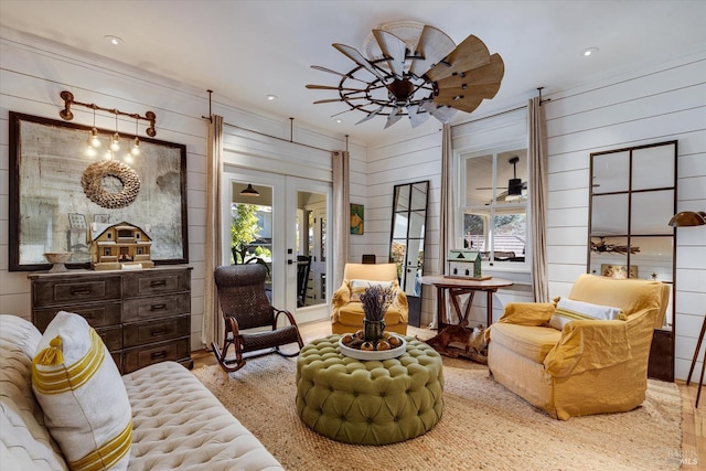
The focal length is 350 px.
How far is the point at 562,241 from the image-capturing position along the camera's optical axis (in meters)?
3.78

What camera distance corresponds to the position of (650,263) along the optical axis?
3.26 meters

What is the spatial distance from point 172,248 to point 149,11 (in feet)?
6.99

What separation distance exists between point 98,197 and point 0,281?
3.15 feet

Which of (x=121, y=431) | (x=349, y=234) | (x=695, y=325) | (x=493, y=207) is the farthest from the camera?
(x=349, y=234)

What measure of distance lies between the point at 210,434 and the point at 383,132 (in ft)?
15.4

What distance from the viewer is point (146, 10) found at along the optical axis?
102 inches

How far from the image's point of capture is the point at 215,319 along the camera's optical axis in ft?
12.8

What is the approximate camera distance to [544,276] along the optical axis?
3805 millimetres

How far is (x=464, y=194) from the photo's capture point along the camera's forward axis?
4.78m

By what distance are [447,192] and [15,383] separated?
4.36 metres

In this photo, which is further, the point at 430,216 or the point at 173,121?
the point at 430,216

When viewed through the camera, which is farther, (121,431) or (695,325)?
(695,325)

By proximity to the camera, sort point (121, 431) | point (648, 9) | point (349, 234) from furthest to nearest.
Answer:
1. point (349, 234)
2. point (648, 9)
3. point (121, 431)

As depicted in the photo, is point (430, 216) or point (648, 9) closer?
point (648, 9)

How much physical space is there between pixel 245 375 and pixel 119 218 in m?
1.92

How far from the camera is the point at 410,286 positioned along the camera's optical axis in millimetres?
5102

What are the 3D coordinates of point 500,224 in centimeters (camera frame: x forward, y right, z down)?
(446, 187, -14)

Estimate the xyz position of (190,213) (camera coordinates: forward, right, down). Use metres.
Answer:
(3.87, -1.79, -0.24)

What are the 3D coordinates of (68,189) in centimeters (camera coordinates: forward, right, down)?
(309, -250, -41)

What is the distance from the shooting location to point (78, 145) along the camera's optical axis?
124 inches

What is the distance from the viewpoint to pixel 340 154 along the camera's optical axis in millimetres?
5379

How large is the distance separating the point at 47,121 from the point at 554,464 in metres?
4.45
